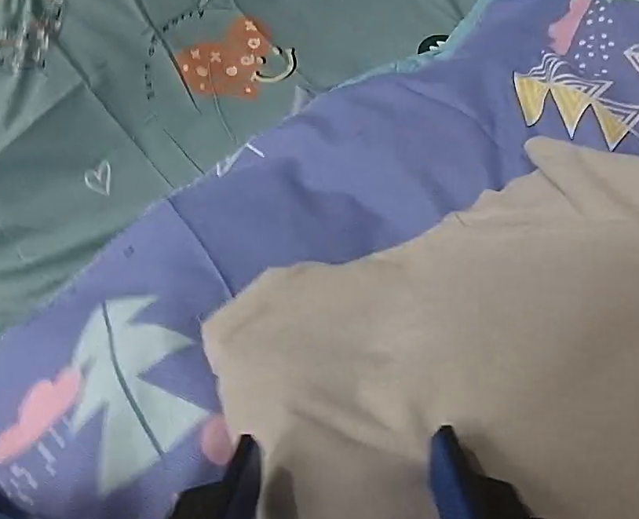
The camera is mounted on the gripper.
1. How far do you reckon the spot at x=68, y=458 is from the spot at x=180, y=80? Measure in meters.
Around 0.568 m, point to point.
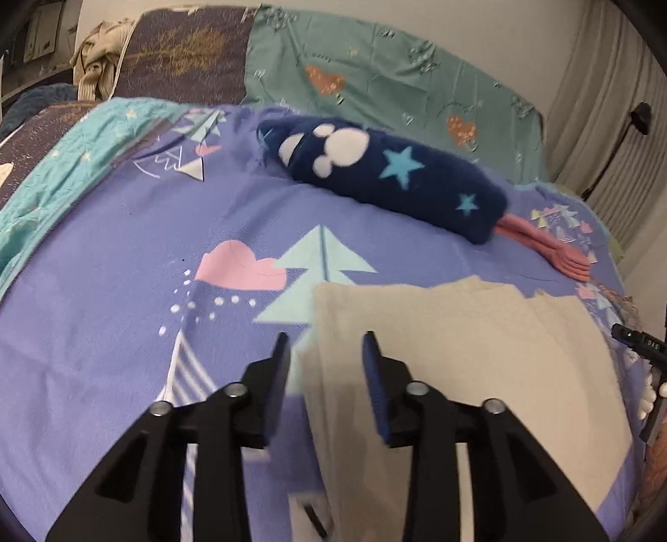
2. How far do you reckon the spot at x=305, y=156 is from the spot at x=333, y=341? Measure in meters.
Around 0.279 m, point to point.
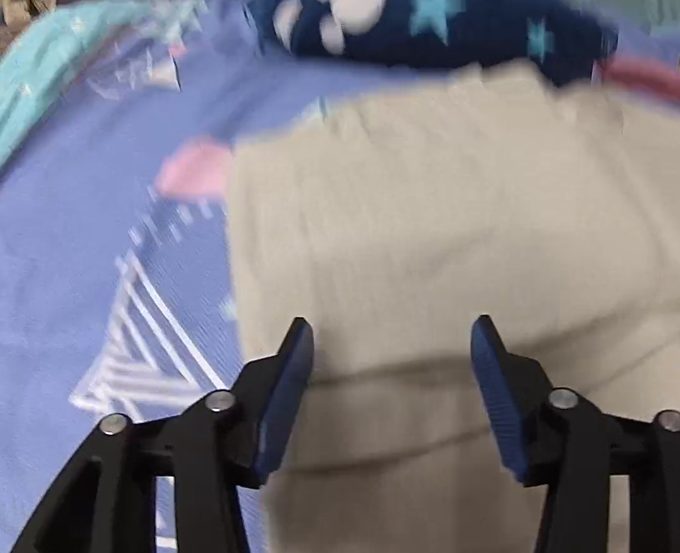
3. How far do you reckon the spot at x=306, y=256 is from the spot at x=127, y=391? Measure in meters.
Around 0.100 m, point to point.
